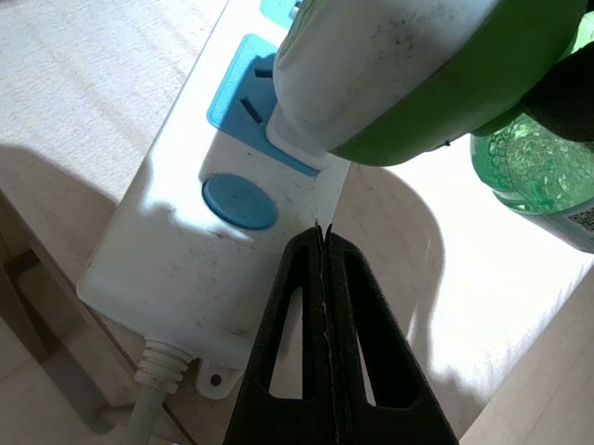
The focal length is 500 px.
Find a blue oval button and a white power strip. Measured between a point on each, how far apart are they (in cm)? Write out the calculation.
Blue oval button: pixel (239, 202), depth ≈ 13.1 cm
White power strip: pixel (178, 277), depth ≈ 12.2 cm
Offset in the image plane ≈ 2.4 cm
Depth offset = 13.1 − 12.2 = 0.9 cm
Total distance = √(offset in the image plane² + depth offset²) = √(2.4² + 0.9²) = 2.6 cm
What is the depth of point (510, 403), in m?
1.125
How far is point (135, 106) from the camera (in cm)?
16.5
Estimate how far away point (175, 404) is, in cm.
14.6
